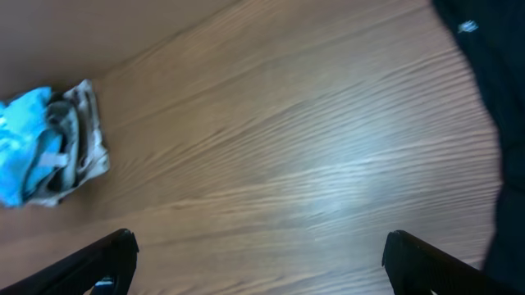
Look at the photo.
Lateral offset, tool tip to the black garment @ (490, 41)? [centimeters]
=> right by 31 cm
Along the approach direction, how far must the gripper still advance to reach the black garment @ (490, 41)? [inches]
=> 12 in
